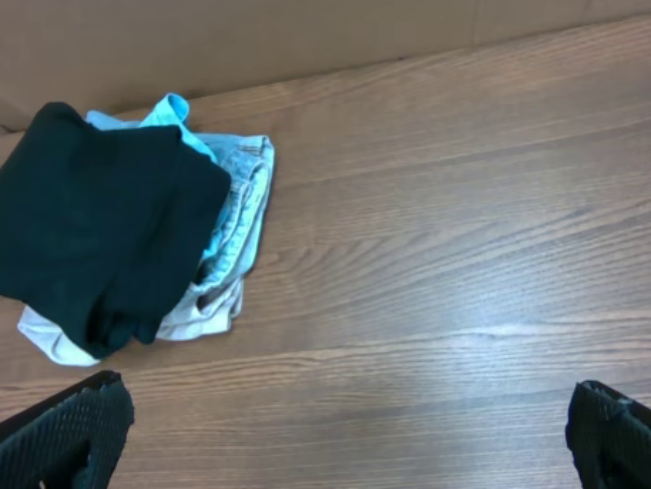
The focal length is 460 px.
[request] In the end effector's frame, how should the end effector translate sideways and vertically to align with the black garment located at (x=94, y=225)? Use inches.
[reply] Left 9.3 inches, down 4.2 inches
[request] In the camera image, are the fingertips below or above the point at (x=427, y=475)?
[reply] Above
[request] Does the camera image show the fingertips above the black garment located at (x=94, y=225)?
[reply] No
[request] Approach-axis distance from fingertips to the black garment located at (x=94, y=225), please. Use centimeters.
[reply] 30.8 centimeters
